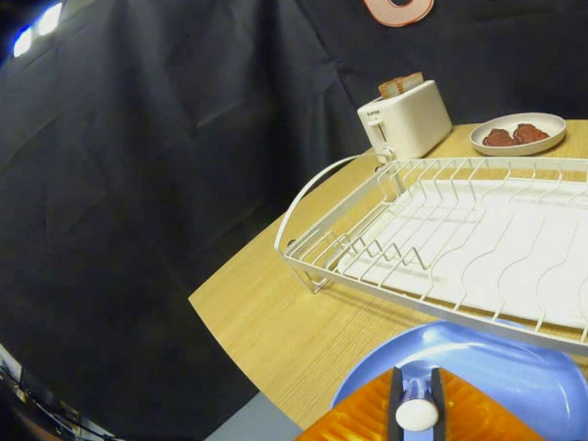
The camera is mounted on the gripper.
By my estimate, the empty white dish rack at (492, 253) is 28cm from the camera.
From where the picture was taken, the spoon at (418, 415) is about 8cm away.
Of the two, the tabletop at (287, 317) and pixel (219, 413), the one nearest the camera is the tabletop at (287, 317).
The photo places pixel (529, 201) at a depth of 31cm.
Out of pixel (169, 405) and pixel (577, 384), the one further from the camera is pixel (169, 405).
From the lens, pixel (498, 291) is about 24cm away.
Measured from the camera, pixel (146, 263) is 97cm away.
